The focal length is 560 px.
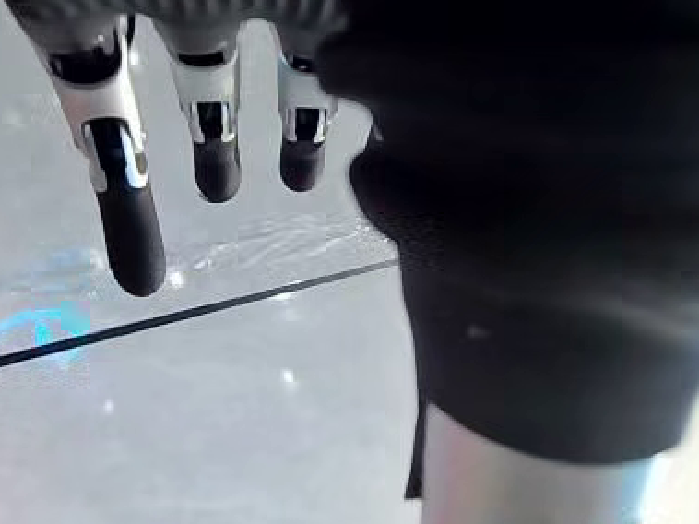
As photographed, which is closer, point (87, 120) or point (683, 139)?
point (683, 139)

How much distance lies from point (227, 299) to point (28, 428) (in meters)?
0.143

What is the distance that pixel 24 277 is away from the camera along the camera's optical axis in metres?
0.281

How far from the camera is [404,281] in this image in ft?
0.245

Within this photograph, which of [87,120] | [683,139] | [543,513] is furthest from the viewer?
[87,120]

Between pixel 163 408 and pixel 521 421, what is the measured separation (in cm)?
32.0

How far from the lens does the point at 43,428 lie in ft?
0.964

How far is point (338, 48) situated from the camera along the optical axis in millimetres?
62

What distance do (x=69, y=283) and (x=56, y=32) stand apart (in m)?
0.235

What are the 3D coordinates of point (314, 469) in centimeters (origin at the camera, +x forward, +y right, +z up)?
(45.3, -3.0, -16.7)

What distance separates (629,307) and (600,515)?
2.9 cm

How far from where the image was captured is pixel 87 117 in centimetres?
12.7

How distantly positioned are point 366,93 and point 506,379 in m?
0.036

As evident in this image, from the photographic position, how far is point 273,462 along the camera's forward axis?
421 mm

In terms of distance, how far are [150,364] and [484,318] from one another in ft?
1.021

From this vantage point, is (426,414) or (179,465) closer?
(426,414)

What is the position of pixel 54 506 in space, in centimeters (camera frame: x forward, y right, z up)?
(30.3, -16.8, -13.9)

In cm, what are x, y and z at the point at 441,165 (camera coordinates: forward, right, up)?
(6.2, 1.0, 1.0)

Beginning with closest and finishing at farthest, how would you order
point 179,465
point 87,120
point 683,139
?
point 683,139 → point 87,120 → point 179,465

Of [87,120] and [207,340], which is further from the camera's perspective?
[207,340]

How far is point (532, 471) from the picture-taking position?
7.2 centimetres

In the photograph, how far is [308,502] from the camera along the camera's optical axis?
452 millimetres

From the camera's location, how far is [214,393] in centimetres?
37.6
